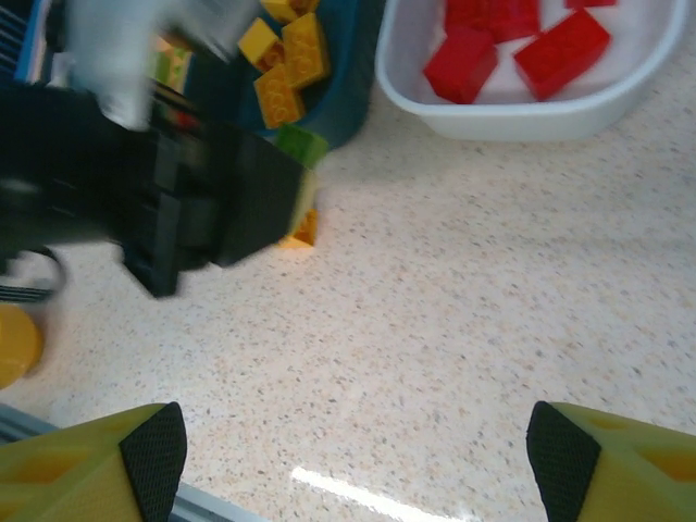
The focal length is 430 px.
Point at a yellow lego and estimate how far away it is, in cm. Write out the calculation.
Position in the image: (308, 62)
Opposite edges: (287, 53), (326, 46)
Span in pixels = sqrt((326 - 287)**2 + (53 - 46)**2) = 40 px
True span ~ 3.6 cm
Depth = focal length * true span / span in pixels = 430 * 3.6 / 40 = 38.7 cm
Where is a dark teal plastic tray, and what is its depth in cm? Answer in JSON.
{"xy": [337, 102], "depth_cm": 29.6}
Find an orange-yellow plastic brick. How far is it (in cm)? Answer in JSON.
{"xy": [281, 103], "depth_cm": 36.3}
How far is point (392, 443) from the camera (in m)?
0.290
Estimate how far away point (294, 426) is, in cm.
32.7
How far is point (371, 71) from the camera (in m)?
0.329
